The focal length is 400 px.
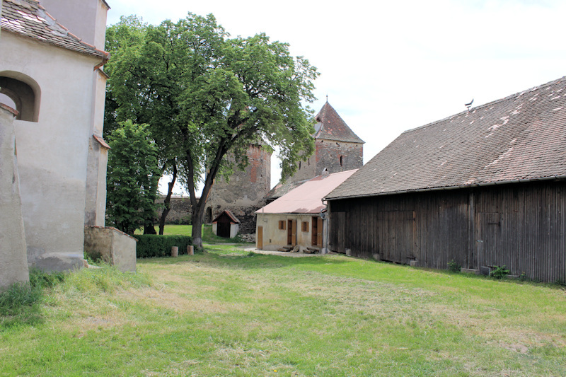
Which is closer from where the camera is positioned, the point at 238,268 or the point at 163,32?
the point at 238,268

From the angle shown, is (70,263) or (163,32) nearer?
(70,263)

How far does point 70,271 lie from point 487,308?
8.80 meters

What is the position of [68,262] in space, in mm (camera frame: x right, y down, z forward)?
(-4746, 1642, 8852)

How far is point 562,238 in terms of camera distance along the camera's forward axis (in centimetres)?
1097

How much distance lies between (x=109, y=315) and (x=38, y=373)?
2378mm

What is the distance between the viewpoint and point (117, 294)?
26.9 feet

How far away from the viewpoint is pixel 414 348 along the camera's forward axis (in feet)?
19.0

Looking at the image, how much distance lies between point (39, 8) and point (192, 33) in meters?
12.5

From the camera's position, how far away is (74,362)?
4.80m

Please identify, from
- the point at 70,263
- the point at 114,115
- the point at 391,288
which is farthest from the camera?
the point at 114,115

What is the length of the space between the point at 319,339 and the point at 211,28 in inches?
797

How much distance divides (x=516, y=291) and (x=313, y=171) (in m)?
30.9

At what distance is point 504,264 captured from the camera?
41.1 feet

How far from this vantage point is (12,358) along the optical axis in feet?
15.4

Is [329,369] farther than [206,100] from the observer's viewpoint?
No

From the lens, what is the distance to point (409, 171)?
18078 mm

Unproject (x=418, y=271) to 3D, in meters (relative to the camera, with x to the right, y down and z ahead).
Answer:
(4.81, 2.96, 14.21)

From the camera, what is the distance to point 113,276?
9.05 m

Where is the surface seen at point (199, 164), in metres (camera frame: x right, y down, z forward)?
(-5.53, -1.59, 26.42)

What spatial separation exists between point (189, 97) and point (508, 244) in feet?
50.9

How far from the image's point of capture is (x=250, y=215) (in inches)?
1534

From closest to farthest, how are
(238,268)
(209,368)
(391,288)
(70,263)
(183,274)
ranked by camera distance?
(209,368) → (70,263) → (391,288) → (183,274) → (238,268)
